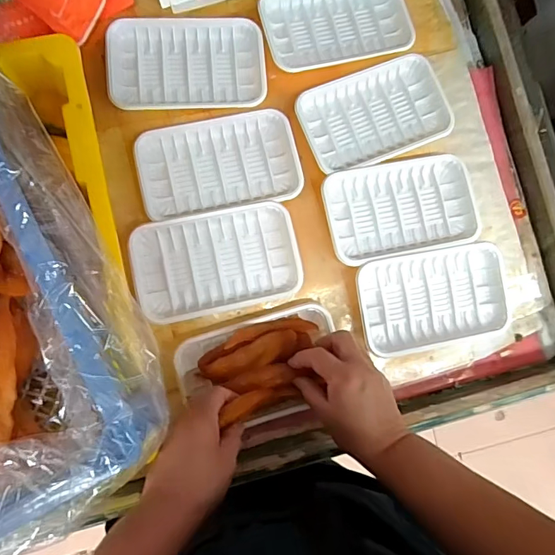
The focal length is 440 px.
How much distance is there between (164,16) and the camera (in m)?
0.510

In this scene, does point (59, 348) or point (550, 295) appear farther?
point (550, 295)

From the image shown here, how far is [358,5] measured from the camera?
52.7 centimetres

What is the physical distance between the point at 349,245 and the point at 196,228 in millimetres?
173

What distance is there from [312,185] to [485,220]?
214mm

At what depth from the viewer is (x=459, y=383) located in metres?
0.518

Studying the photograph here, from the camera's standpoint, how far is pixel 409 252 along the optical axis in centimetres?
50.6

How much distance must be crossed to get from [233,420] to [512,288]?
1.155 feet

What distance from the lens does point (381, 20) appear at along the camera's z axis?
0.527 meters

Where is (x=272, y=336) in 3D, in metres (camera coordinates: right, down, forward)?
(-0.005, 0.062, 0.471)

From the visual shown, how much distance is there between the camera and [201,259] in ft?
1.630

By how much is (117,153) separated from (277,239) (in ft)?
0.685

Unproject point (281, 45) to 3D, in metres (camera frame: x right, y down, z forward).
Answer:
(0.004, -0.271, 0.508)

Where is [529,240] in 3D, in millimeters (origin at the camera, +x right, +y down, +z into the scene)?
(303, -45, 540)

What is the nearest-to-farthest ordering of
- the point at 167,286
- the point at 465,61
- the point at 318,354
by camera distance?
the point at 318,354 → the point at 167,286 → the point at 465,61

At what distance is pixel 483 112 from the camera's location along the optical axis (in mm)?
549

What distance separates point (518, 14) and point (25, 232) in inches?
54.63

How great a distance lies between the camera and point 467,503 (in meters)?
0.315

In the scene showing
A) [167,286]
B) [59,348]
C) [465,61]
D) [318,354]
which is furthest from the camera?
[465,61]

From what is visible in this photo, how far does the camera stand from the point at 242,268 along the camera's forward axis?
19.64 inches

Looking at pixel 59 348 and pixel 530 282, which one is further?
pixel 530 282

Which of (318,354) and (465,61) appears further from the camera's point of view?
(465,61)

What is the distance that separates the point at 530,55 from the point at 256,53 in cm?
104.5
